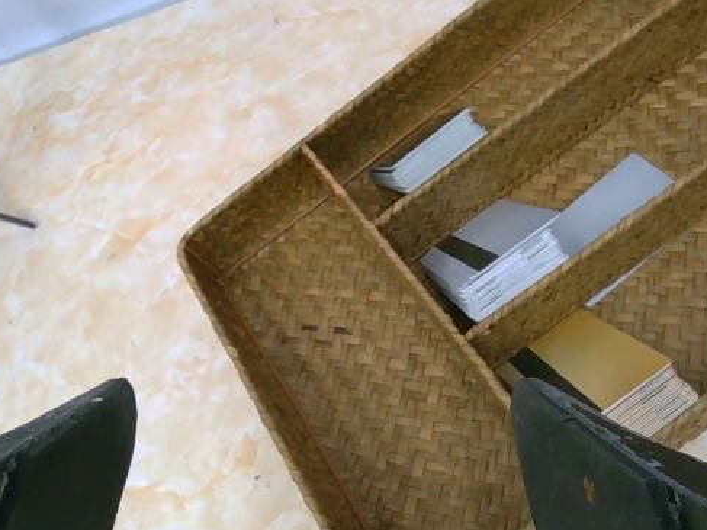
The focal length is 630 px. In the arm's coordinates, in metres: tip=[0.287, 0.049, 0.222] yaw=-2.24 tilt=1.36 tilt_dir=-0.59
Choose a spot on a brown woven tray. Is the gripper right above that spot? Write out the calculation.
Brown woven tray: pixel (362, 360)
Going straight down, the gripper lands at: (473, 519)
Error right in the image ~ -0.057 m
Error up in the image ~ 0.093 m
Image right, in the arm's axes = (cos(yaw), sin(yaw)) = (cos(-2.24), sin(-2.24)) = (-0.620, -0.784)
Image up, in the arm's axes = (-sin(yaw), cos(yaw)) = (0.784, -0.620)
Move = error right * image right + error up * image up = -0.057 * (-0.620, -0.784) + 0.093 * (0.784, -0.620) = (0.108, -0.013) m
New position = tip + move = (0.287, 0.049) + (0.108, -0.013) = (0.395, 0.036) m
Distance to move = sqrt(0.108**2 + (-0.013)**2) = 0.109 m
Lined up (within 0.02 m)? 0.109 >= 0.02, so no
